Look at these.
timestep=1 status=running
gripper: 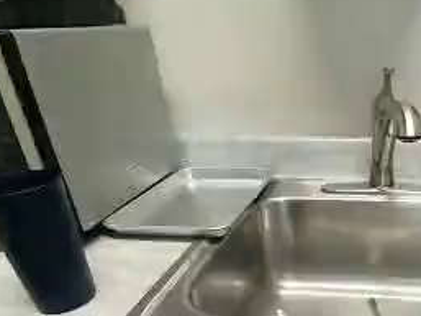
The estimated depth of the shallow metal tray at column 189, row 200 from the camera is 84.1 cm.
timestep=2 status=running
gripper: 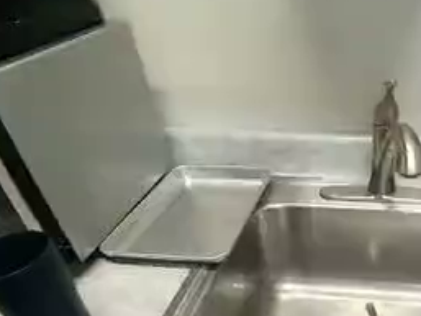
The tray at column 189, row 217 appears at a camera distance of 78.8 cm.
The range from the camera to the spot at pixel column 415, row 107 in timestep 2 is 72.5 cm.
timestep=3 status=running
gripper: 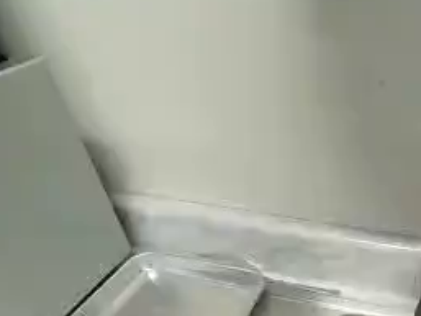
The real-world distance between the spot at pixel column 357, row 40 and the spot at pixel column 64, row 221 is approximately 40.4 cm.
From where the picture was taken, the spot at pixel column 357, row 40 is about 39.8 cm away.
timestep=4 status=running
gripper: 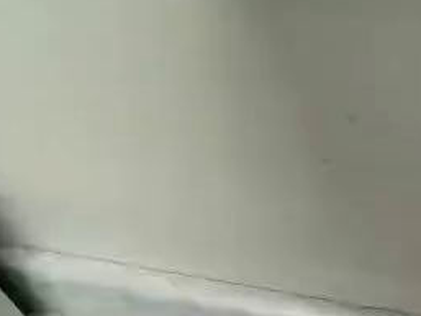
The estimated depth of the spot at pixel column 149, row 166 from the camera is 36.8 cm.
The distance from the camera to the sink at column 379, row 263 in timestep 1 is 71.4 cm.
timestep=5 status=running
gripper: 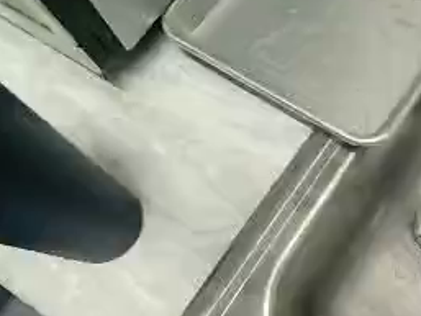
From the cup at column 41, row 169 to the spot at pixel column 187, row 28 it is 22.1 cm.
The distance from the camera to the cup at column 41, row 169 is 24.1 cm.
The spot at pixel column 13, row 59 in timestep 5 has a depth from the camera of 45.1 cm.
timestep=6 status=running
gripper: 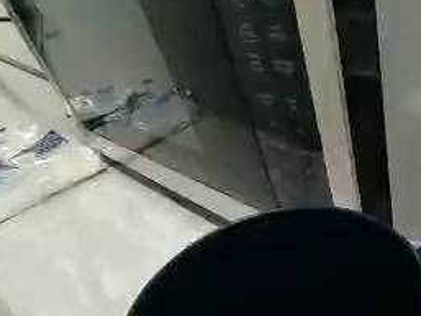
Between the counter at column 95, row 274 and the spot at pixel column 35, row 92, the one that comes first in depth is the counter at column 95, row 274.
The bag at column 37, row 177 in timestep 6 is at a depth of 57.2 cm.
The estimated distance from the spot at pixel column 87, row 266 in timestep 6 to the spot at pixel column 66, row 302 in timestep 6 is 4.5 cm.
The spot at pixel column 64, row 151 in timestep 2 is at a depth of 64.7 cm.
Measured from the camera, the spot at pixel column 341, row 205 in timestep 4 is 29.6 cm away.
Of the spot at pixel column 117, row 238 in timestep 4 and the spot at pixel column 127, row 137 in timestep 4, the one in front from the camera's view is the spot at pixel column 127, row 137 in timestep 4.
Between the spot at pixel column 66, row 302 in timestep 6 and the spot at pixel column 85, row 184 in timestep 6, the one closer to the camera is the spot at pixel column 66, row 302 in timestep 6.
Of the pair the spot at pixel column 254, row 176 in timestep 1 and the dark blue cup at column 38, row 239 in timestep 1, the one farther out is the spot at pixel column 254, row 176 in timestep 1.
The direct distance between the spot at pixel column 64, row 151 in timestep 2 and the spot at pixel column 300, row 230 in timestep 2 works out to 40.7 cm.
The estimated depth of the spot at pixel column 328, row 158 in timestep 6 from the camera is 21.5 cm.
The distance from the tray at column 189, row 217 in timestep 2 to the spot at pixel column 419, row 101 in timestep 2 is 50.4 cm.
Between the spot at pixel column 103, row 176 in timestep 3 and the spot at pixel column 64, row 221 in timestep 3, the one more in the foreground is the spot at pixel column 64, row 221 in timestep 3.
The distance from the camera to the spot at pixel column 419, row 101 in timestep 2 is 71.7 cm.
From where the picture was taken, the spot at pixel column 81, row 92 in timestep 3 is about 62.5 cm away.
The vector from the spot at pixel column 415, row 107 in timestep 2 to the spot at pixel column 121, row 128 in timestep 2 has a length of 54.2 cm.
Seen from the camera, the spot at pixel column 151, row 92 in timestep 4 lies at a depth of 32.6 cm.
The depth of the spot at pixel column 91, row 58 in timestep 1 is 71.6 cm.
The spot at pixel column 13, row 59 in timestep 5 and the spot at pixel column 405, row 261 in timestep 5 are 45.8 cm apart.
